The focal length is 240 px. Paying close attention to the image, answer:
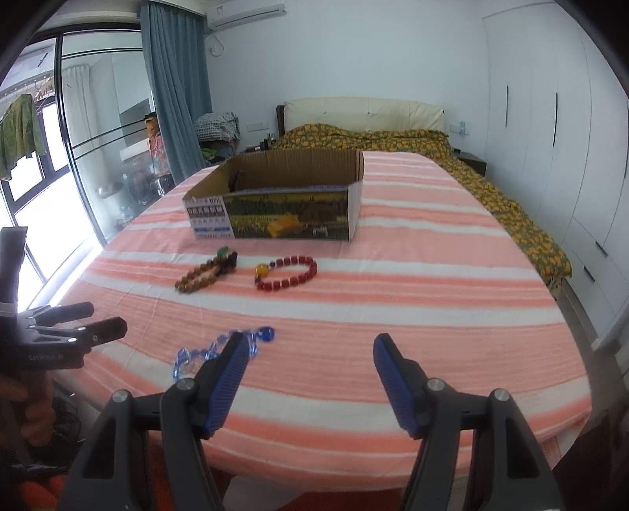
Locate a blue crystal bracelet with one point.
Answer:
(220, 348)

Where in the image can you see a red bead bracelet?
(289, 273)

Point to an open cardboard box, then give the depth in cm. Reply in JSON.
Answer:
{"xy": [275, 204], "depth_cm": 33.1}

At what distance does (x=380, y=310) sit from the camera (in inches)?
9.71

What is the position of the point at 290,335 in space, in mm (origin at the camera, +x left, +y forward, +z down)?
(20, 233, 63)

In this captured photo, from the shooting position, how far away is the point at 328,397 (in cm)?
18.0

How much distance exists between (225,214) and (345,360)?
28.0cm

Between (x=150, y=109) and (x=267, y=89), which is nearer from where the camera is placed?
(x=150, y=109)

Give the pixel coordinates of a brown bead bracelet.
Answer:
[205, 271]

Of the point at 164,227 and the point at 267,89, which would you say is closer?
the point at 164,227

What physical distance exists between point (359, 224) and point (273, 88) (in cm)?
253.9

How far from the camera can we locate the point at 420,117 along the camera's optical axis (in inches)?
74.51

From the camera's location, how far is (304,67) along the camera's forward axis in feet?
6.016

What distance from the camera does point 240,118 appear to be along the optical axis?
7.501 ft

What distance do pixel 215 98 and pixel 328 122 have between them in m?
1.390

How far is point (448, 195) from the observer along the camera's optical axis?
45.4 cm

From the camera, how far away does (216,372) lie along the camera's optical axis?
0.080 meters

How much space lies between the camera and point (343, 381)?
190 mm

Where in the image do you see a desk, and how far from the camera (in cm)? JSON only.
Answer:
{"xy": [433, 283], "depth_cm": 26.8}

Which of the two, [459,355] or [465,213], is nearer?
[459,355]

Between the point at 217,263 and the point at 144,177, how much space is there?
101.33 inches

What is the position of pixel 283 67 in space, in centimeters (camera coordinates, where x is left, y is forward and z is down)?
(28.2, 185.1, -214.5)
